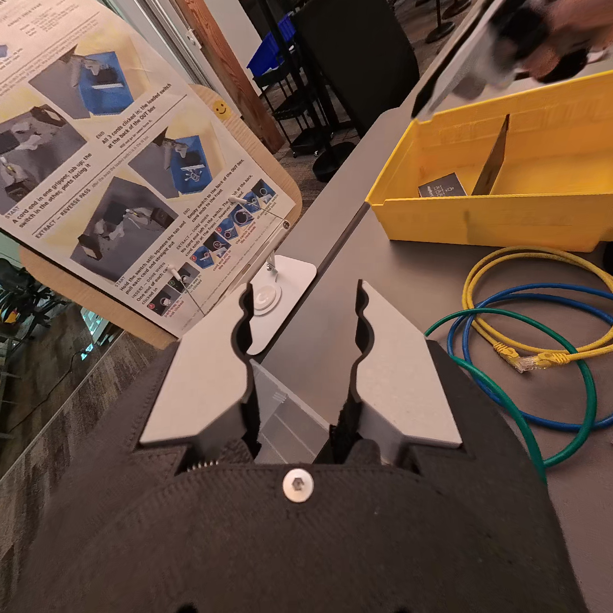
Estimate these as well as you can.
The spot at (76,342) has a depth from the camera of 116.4 inches.
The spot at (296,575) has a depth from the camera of 1.6 inches.
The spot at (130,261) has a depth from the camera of 13.3 inches.
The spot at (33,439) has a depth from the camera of 89.1 inches.
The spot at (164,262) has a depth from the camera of 14.0 inches.
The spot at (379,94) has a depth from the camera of 35.3 inches.
